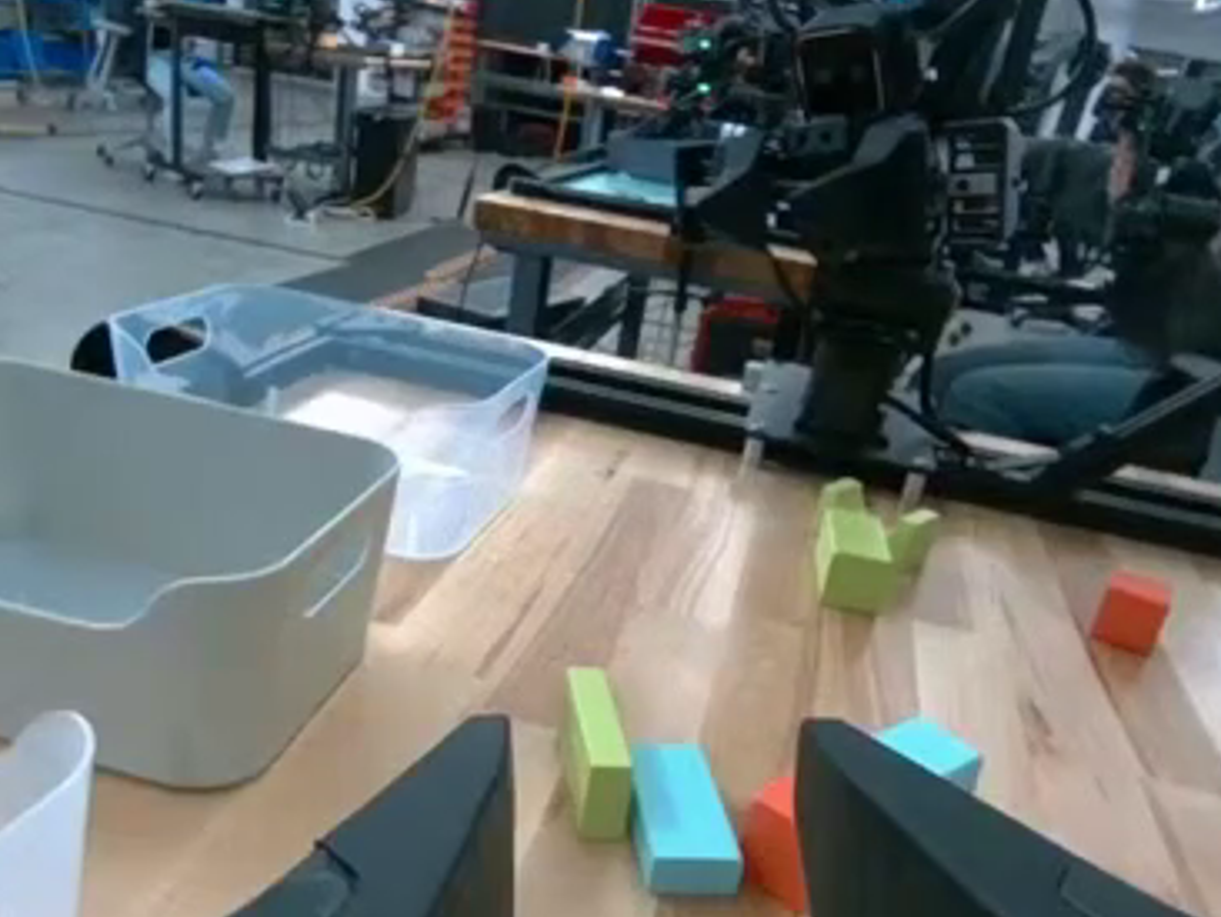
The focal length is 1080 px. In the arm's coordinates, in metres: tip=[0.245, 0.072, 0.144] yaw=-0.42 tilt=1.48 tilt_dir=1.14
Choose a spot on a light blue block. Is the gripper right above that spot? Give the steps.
Light blue block: at (685, 828)
Spot straight below the gripper: below the picture
Error right in the picture ~ 0.042 m
Error up in the picture ~ 0.188 m
Picture right, in the arm's axes = (cos(yaw), sin(yaw)) = (cos(-0.42), sin(-0.42)) = (0.913, -0.408)
Picture up, in the arm's axes = (-sin(yaw), cos(yaw)) = (0.408, 0.913)
Move = error right * picture right + error up * picture up = 0.042 * (0.913, -0.408) + 0.188 * (0.408, 0.913) = (0.115, 0.155) m
New position = tip + move = (0.245, 0.072) + (0.115, 0.155) = (0.360, 0.227) m
Distance to move = sqrt(0.115**2 + 0.155**2) = 0.193 m
Lined up (within 0.02 m)? 0.193 >= 0.02, so no
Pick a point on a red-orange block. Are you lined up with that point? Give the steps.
Red-orange block: at (772, 875)
Spot straight below the gripper: below the picture
Error right in the picture ~ 0.071 m
Error up in the picture ~ 0.181 m
Picture right, in the arm's axes = (cos(yaw), sin(yaw)) = (cos(-0.42), sin(-0.42)) = (0.913, -0.408)
Picture up, in the arm's axes = (-sin(yaw), cos(yaw)) = (0.408, 0.913)
Move = error right * picture right + error up * picture up = 0.071 * (0.913, -0.408) + 0.181 * (0.408, 0.913) = (0.139, 0.136) m
New position = tip + move = (0.245, 0.072) + (0.139, 0.136) = (0.384, 0.208) m
Distance to move = sqrt(0.139**2 + 0.136**2) = 0.194 m
Lined up (within 0.02 m)? 0.194 >= 0.02, so no
